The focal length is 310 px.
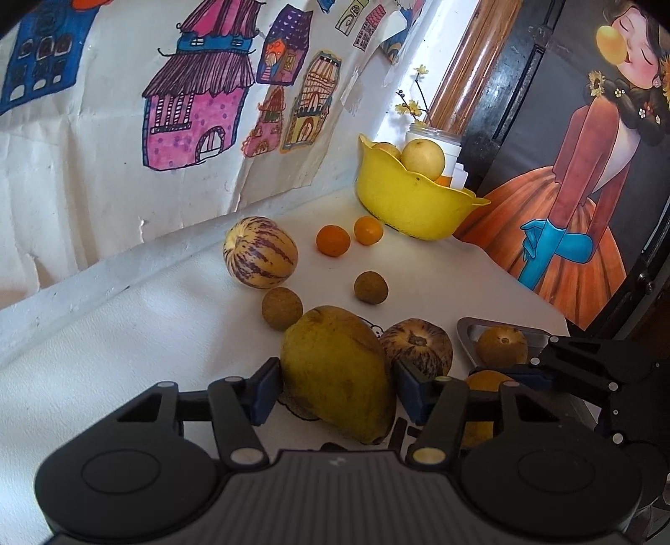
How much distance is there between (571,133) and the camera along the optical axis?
55.8 cm

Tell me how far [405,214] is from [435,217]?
42mm

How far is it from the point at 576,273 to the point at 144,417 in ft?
3.329

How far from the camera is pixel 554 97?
53.0cm

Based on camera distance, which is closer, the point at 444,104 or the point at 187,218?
the point at 187,218

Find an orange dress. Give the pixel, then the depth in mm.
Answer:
[586,188], 609 mm

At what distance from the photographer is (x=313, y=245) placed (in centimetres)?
31.2

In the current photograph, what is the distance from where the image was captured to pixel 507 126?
0.613 meters

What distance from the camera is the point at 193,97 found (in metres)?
0.133

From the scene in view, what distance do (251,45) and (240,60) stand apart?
0.012 metres

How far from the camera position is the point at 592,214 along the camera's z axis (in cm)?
63.2

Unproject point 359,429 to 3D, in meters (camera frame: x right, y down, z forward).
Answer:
(0.010, 0.063, 0.130)

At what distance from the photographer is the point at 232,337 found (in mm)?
177

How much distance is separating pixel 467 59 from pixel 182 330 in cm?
59.5

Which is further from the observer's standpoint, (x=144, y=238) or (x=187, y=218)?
(x=187, y=218)

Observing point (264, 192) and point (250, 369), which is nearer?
point (250, 369)

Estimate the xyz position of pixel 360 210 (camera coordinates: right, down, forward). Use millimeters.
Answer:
(35, -118, 450)

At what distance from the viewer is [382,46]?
0.308m
